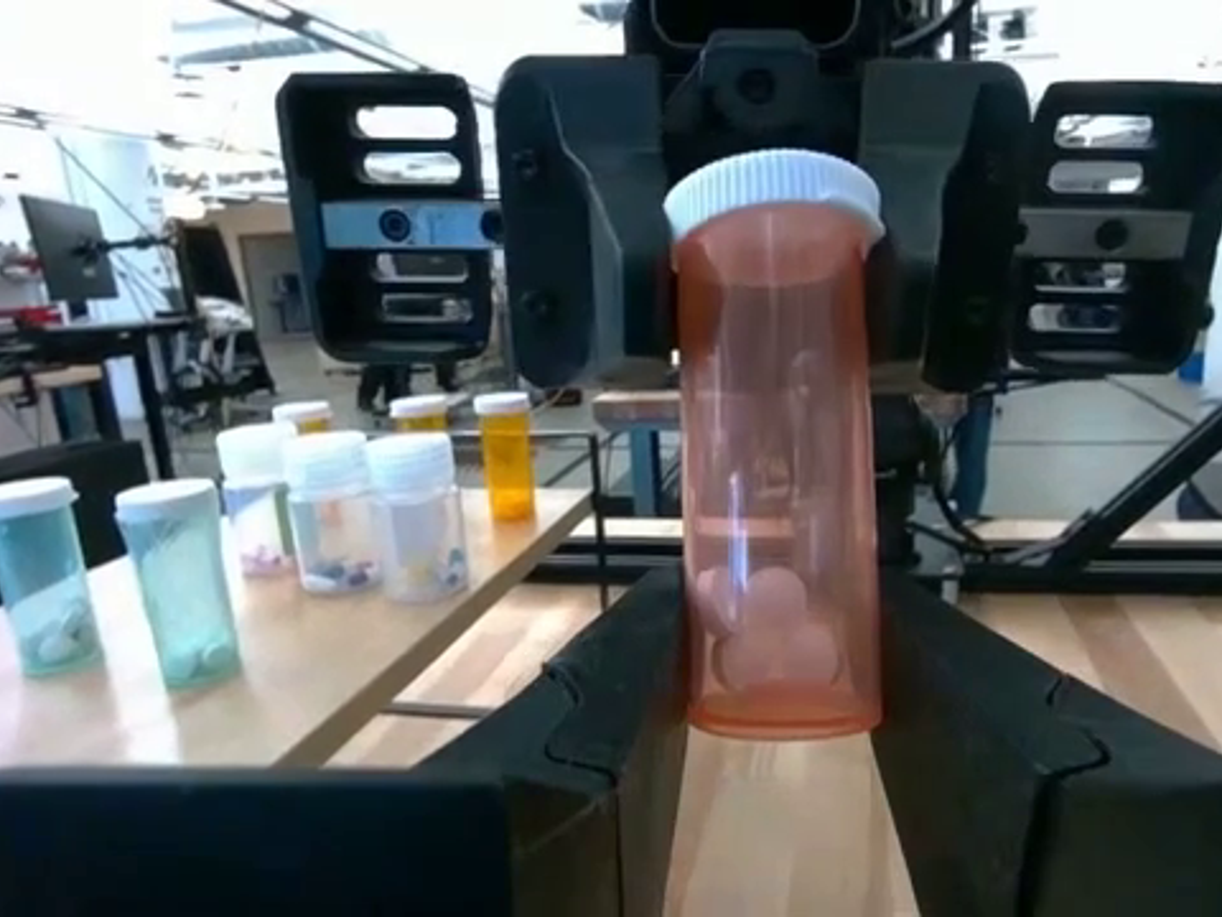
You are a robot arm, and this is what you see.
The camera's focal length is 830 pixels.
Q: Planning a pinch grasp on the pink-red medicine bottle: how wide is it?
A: 0.022 metres
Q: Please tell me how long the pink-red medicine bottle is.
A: 0.068 metres
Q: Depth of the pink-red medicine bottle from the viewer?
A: 0.095 metres
